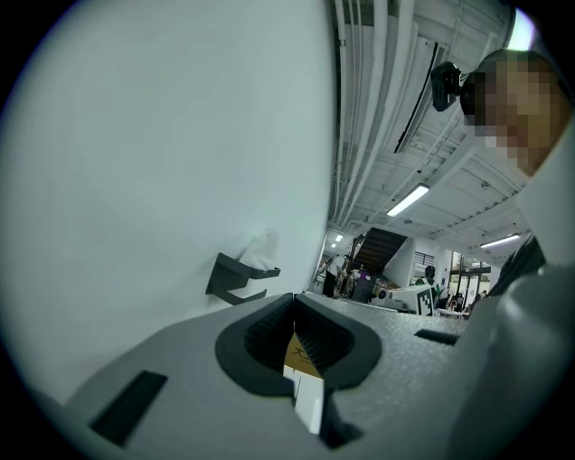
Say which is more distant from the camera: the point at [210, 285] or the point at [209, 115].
the point at [210, 285]

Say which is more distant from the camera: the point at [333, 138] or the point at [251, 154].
the point at [333, 138]

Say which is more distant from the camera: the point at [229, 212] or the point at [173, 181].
the point at [229, 212]

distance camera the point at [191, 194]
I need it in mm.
181 millimetres.

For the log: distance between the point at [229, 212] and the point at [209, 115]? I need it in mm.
I'd say 181 millimetres.

